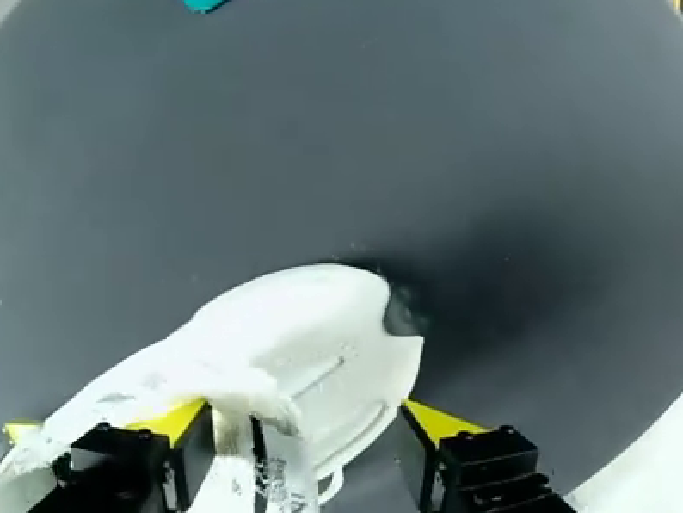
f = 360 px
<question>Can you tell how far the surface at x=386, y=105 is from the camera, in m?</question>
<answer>0.189m.</answer>
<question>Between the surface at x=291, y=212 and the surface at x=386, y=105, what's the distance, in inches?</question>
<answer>3.1in.</answer>
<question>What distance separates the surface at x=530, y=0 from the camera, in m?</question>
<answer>0.180m.</answer>
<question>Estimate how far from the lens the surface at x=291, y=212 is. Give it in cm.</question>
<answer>19.3cm.</answer>
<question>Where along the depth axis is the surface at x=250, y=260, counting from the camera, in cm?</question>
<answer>19.5cm.</answer>
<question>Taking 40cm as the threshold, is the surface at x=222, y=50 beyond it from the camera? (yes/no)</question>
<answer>No.</answer>
